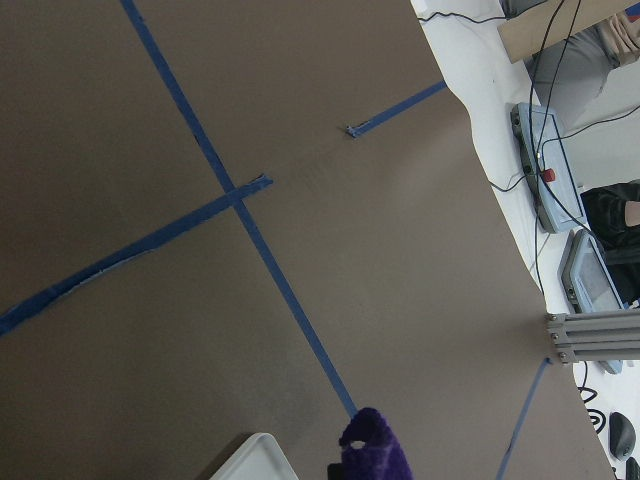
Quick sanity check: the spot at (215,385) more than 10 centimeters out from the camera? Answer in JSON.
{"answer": true}

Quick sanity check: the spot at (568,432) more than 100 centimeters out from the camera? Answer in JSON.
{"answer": false}

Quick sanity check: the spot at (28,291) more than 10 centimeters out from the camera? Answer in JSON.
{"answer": true}

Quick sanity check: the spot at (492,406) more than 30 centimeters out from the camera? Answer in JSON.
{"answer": true}

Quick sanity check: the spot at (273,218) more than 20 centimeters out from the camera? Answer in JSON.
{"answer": true}

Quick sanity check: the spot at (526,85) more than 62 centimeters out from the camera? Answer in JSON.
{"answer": true}

